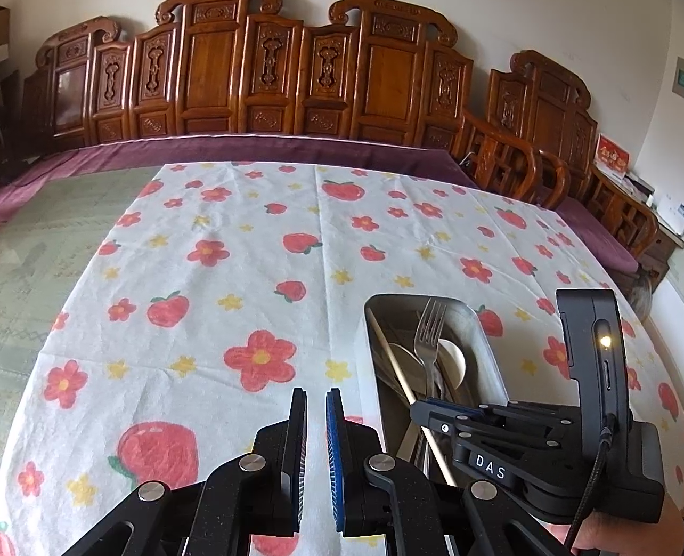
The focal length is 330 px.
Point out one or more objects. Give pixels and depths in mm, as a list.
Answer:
- white cloth (222,296): 351 mm

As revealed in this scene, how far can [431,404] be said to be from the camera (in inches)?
8.27

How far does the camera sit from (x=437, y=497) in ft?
0.222

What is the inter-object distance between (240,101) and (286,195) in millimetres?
837

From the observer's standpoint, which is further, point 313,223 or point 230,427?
point 313,223

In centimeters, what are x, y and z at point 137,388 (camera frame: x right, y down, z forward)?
(-18.8, 9.8, 24.6)

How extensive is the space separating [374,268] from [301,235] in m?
0.116

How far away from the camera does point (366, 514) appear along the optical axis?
61 millimetres

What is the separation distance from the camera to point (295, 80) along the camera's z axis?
3.596 ft

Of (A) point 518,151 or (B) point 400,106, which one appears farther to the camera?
(B) point 400,106

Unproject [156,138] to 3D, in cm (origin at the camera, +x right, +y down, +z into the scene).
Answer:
(-71.5, -57.9, 107.2)

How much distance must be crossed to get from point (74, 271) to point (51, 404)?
214mm

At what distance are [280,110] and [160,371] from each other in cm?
115.9

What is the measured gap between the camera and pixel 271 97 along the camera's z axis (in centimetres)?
111.9

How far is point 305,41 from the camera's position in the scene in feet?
3.372

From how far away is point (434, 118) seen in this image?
1.208 metres

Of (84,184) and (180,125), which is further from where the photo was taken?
(180,125)

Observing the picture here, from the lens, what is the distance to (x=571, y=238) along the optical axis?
2.210 ft
